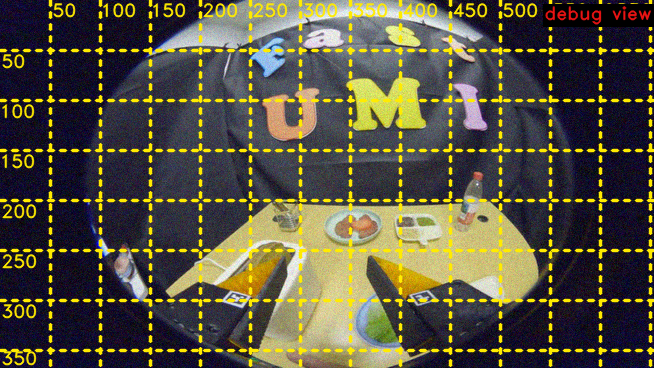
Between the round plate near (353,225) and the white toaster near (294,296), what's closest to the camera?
white toaster
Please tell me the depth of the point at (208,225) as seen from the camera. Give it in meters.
0.731
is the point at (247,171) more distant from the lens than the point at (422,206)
yes
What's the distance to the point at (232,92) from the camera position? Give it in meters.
0.696
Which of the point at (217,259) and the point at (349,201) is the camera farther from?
point at (349,201)
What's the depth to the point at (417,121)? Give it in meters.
0.646
